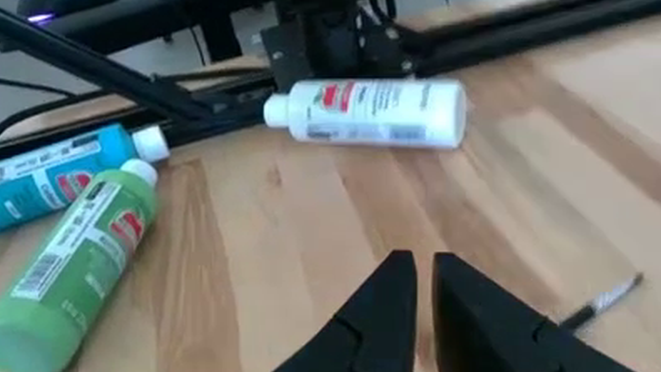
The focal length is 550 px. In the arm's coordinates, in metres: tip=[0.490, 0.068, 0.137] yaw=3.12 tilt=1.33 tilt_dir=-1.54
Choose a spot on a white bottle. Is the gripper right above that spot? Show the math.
White bottle: at (371, 112)
Spot straight below the gripper: below the picture
Error right in the picture: about -0.033 m
Error up in the picture: about 0.287 m
Picture right, in the arm's axes = (cos(yaw), sin(yaw)) = (cos(3.12), sin(3.12)) = (-1.000, 0.022)
Picture up, in the arm's axes = (-sin(yaw), cos(yaw)) = (-0.022, -1.000)
Move = error right * picture right + error up * picture up = -0.033 * (-1.000, 0.022) + 0.287 * (-0.022, -1.000) = (0.027, -0.288) m
Goal = tip + move = (0.490, 0.068) + (0.027, -0.288) = (0.517, -0.220) m
Distance to move = sqrt(0.027^2 + (-0.288)^2) = 0.289 m
Lined up (within 0.02 m)? 0.289 >= 0.02, so no
